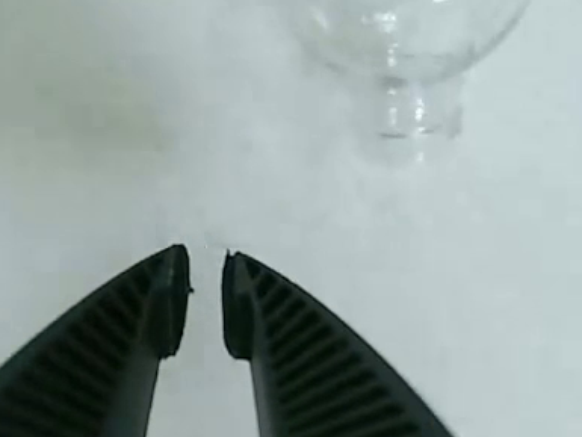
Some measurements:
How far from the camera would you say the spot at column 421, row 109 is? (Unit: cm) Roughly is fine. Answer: 19 cm.
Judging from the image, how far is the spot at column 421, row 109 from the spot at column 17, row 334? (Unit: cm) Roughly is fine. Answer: 14 cm.
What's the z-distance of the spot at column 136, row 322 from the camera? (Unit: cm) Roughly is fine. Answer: 11 cm.
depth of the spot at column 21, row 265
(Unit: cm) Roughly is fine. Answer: 21 cm.
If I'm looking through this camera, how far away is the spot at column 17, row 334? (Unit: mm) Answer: 218 mm.
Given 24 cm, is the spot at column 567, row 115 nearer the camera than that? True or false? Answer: True.
